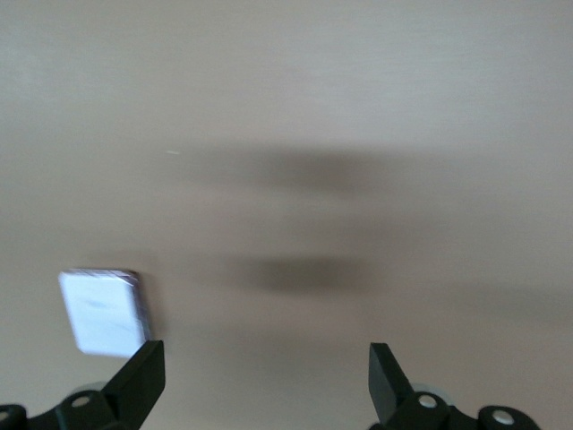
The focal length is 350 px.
Question: What is the forward (approach-axis) distance from the jaw tips to the lavender-white phone at <104, 311>? Reply in plain English.
Answer: Roughly 16.9 cm.

Question: With respect to the gripper, is the lavender-white phone at <104, 311> located on the left or on the right? Reply in plain English.
Answer: The lavender-white phone at <104, 311>? left.

